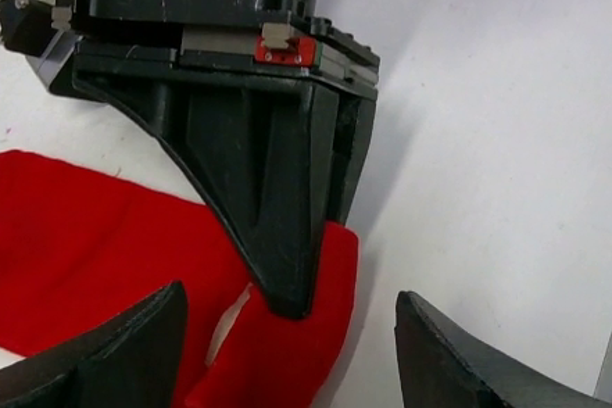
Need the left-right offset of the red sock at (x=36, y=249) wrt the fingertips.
10.9cm to the left
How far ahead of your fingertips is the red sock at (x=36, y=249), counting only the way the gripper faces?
5.6cm
